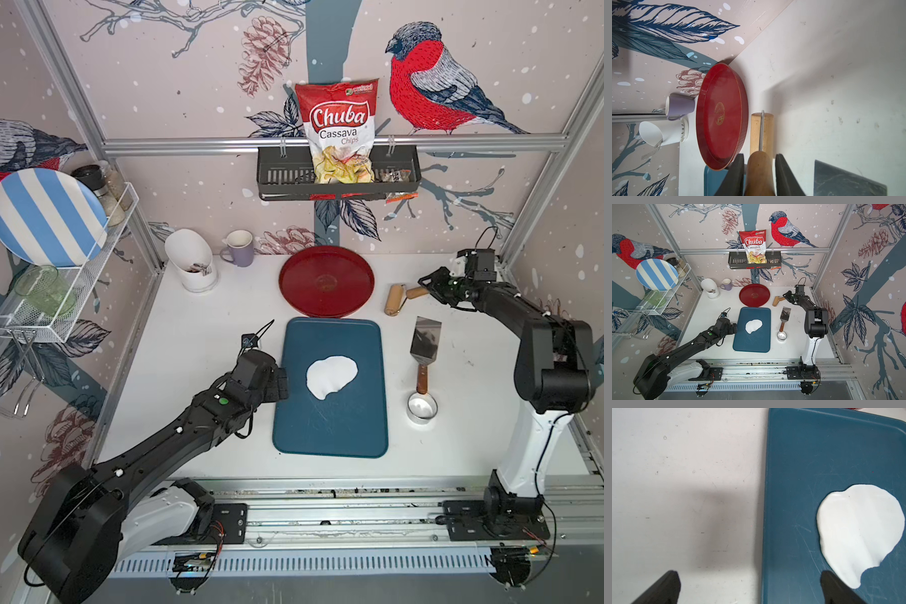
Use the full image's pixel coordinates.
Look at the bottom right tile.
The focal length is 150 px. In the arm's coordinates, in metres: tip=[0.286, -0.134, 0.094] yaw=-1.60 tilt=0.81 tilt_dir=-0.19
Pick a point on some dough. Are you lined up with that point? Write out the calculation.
Dough: at (861, 531)
Going straight down, the gripper lands at: (738, 562)
Error right in the picture: about 0.156 m
Error up in the picture: about 0.034 m
Picture right, in the arm's axes = (cos(yaw), sin(yaw)) = (cos(-1.60), sin(-1.60)) = (-0.029, -1.000)
Picture up, in the arm's axes = (-sin(yaw), cos(yaw)) = (1.000, -0.029)
Move = error right * picture right + error up * picture up = 0.156 * (-0.029, -1.000) + 0.034 * (1.000, -0.029) = (0.029, -0.157) m
Target = tip + move = (0.286, -0.134) + (0.029, -0.157) = (0.315, -0.291) m
Length of the move = sqrt(0.029^2 + (-0.157)^2) = 0.160 m
Lined up (within 0.02 m)? 0.160 >= 0.02, so no
